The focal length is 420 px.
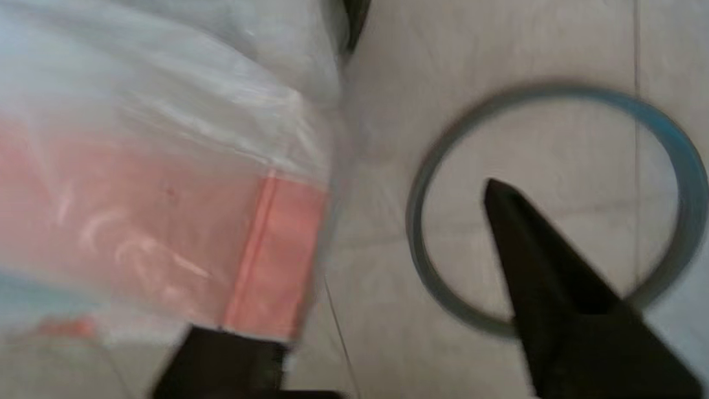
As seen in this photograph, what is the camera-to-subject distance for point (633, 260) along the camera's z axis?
379 millimetres

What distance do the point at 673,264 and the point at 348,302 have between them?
1.007 ft

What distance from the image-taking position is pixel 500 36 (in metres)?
0.329

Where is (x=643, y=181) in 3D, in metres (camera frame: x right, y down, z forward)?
(0.249, -0.015, 0.353)

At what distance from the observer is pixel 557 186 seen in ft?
1.198

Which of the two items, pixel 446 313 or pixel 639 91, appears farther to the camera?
pixel 446 313

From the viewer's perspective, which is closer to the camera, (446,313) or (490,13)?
(490,13)

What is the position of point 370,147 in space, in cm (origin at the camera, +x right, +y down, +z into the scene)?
(1.4, -4.7, 37.5)

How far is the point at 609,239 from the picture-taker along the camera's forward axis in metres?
0.376

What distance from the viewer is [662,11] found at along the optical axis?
1.010ft

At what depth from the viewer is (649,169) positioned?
0.349 metres

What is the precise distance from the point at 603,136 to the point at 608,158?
0.020m

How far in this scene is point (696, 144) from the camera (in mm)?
336

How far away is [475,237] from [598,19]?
0.203 m

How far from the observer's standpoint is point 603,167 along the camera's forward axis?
354 mm

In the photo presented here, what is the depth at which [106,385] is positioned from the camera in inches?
21.07

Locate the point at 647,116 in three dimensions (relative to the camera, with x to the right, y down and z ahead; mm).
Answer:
(236, -67, 331)

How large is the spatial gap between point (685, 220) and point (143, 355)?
59.2cm

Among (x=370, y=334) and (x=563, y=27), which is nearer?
(x=563, y=27)

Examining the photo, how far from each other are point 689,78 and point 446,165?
199 mm

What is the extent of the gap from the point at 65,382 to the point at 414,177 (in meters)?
0.533
